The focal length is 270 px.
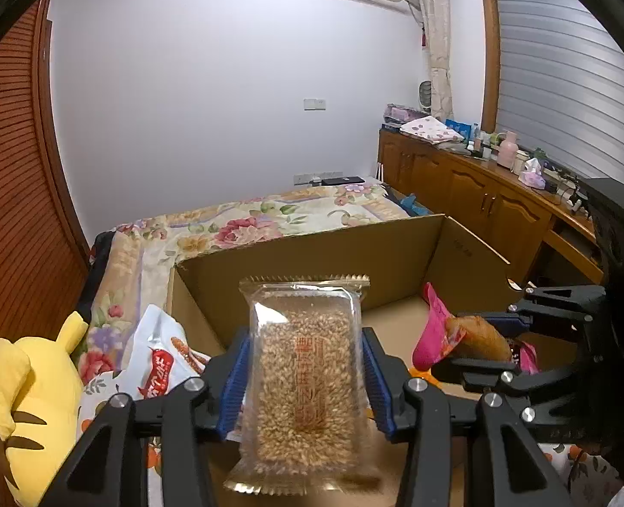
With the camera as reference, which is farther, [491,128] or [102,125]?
[491,128]

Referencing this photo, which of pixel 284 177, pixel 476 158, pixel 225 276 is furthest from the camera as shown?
pixel 284 177

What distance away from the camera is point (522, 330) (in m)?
0.128

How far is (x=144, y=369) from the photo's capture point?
0.100m

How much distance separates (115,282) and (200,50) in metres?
1.551

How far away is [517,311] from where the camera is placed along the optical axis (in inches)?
5.32

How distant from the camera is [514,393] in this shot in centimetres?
8.8

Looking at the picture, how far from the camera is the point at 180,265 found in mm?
208

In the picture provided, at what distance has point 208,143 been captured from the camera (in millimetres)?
1627

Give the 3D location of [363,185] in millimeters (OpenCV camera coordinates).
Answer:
(281, -371, 1402)

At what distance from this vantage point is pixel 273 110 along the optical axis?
166.6cm

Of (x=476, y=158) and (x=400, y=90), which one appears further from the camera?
(x=400, y=90)

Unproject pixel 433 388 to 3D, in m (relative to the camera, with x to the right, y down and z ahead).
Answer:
(0.039, 0.043, 0.071)

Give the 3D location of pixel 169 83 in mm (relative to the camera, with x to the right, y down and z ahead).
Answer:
(-918, -1127, 1273)

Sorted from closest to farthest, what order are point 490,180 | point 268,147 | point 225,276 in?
point 225,276 → point 490,180 → point 268,147

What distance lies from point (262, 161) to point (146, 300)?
145.1 cm

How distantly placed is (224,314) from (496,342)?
0.235 m

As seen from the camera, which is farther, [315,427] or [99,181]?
[99,181]

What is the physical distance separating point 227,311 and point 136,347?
14.5cm

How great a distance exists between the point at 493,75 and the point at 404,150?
958 millimetres

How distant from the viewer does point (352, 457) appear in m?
0.072

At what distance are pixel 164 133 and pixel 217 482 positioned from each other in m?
1.904

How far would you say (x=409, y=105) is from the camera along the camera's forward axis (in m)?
1.954
